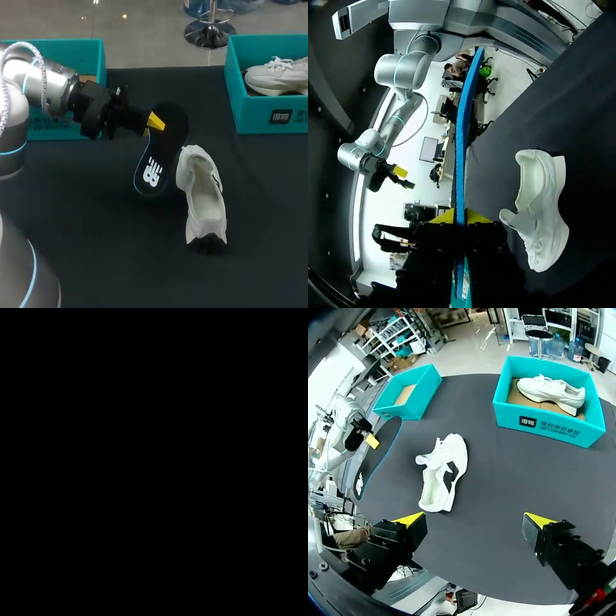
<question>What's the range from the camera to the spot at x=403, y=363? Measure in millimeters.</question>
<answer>2571 mm.</answer>
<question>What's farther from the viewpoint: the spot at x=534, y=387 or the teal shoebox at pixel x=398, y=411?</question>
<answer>The teal shoebox at pixel x=398, y=411.</answer>
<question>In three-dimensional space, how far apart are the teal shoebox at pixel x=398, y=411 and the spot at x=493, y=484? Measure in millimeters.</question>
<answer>585 mm.</answer>
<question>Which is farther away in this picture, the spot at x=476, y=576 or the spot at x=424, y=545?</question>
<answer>The spot at x=424, y=545.</answer>
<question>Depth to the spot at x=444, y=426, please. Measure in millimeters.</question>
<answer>582 mm.</answer>
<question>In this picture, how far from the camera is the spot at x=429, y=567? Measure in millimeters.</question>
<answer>433 mm.</answer>
